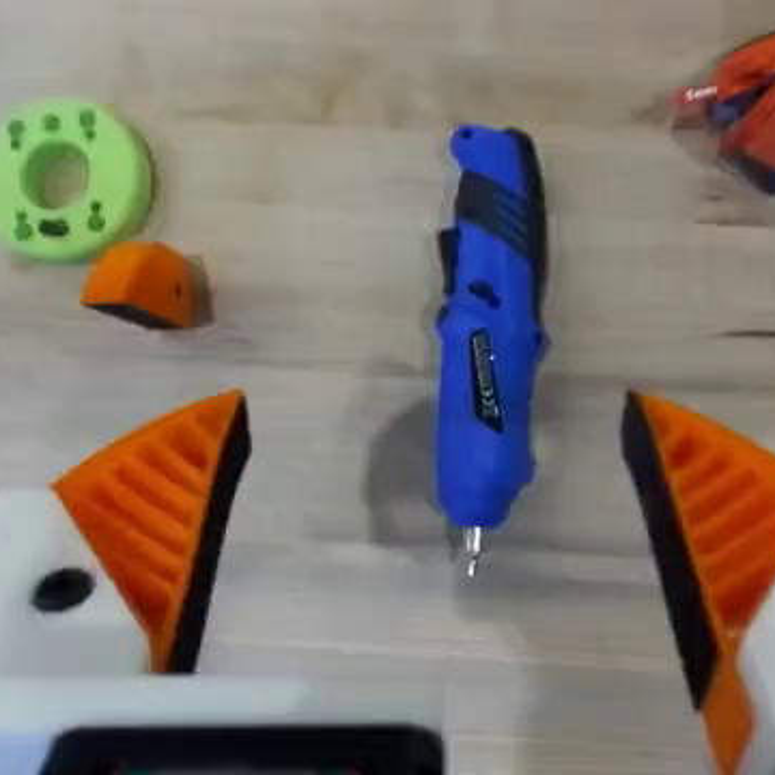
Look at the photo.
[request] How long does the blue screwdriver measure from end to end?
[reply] 197 millimetres
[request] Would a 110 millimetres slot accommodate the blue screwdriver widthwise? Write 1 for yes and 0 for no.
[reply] 1
